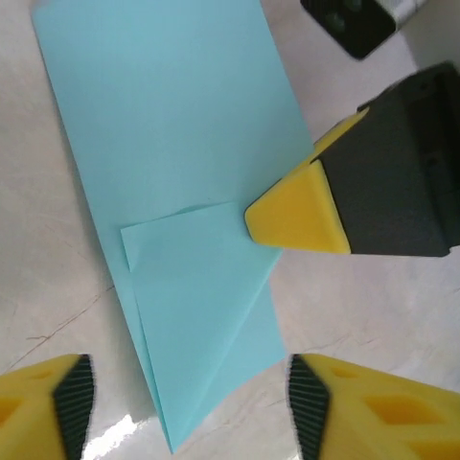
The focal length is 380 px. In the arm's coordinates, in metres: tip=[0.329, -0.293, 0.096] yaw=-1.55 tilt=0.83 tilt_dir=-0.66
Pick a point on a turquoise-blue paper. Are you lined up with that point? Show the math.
Turquoise-blue paper: pixel (183, 120)
Going straight down, the gripper lands at: (84, 341)
Offset right in the picture ≈ 0.041 m
Offset up in the picture ≈ 0.102 m
Picture right, in the arm's axes = (cos(yaw), sin(yaw)) = (cos(-1.55), sin(-1.55)) = (0.021, -1.000)
Picture up, in the arm's axes = (-sin(yaw), cos(yaw)) = (1.000, 0.021)
Move = offset right × picture right + offset up × picture up = 0.041 × (0.021, -1.000) + 0.102 × (1.000, 0.021) = (0.103, -0.039) m
New position = tip + move = (0.329, -0.293) + (0.103, -0.039) = (0.432, -0.332) m
Distance to move = √(0.103² + (-0.039)²) = 0.110 m
Lined up (within 0.02 m)? 0.110 ≥ 0.02, so no
